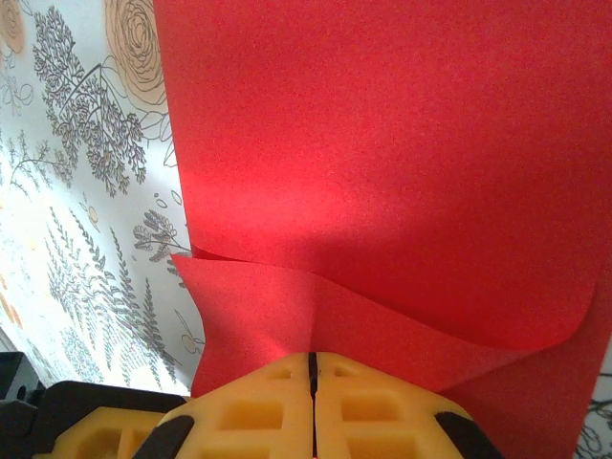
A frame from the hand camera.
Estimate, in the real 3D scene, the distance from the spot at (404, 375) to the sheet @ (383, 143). 4.7 cm
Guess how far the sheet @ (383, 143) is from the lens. 6.5 cm
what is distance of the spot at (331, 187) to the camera 7.5 cm
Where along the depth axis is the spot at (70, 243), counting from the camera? 19.5 cm
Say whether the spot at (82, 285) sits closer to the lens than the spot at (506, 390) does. no
